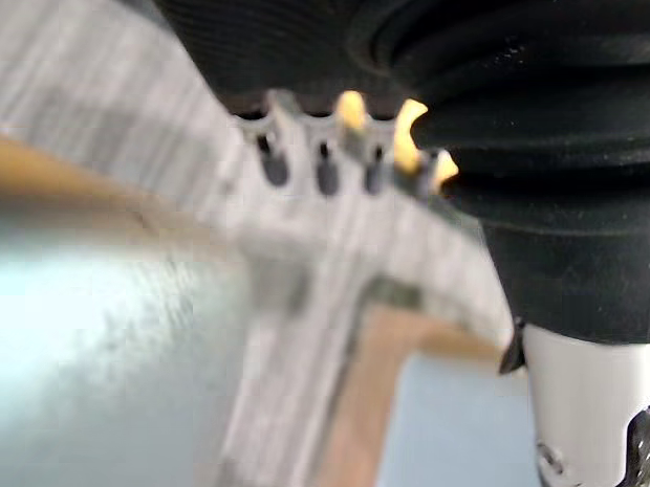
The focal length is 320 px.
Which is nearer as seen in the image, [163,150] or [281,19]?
[281,19]

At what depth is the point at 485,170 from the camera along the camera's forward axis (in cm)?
6.2

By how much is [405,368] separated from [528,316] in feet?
1.591

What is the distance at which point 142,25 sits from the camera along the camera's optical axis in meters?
0.480

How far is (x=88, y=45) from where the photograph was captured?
1.481 feet

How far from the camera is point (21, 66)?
1.369 feet

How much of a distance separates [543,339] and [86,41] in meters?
0.607

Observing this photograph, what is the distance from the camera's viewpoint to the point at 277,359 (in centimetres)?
57.8

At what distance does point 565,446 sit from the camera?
3.68 inches

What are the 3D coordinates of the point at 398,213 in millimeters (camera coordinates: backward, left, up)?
(-726, -171, 70)

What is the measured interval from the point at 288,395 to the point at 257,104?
1.914 ft

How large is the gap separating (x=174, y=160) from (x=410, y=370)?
0.488 meters

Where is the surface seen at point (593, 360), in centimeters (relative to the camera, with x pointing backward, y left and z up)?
(-6.0, -5.2, -2.3)

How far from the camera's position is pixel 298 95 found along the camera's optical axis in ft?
0.331

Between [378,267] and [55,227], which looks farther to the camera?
[378,267]

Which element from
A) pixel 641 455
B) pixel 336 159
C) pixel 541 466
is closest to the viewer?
pixel 641 455

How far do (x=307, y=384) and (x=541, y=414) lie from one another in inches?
22.69

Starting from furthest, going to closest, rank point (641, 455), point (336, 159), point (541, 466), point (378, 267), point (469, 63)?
point (378, 267) → point (336, 159) → point (541, 466) → point (641, 455) → point (469, 63)

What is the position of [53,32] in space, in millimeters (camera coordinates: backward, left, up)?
(-433, 352, 274)

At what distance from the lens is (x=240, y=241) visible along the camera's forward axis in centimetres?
54.7

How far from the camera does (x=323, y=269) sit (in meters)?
0.626

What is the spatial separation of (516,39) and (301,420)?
0.669 m
